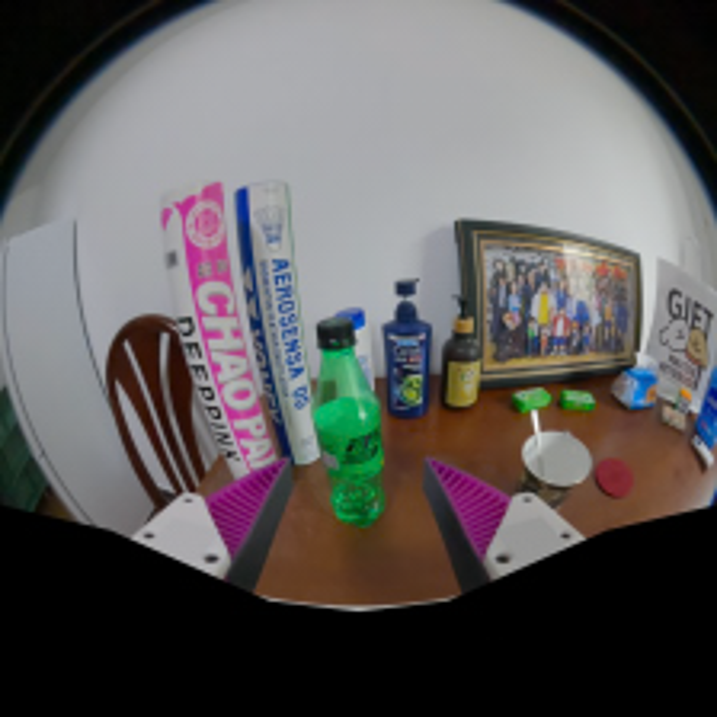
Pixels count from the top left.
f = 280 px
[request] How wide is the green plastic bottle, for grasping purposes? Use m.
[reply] 0.056 meters
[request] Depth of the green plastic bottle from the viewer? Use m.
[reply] 0.231 meters
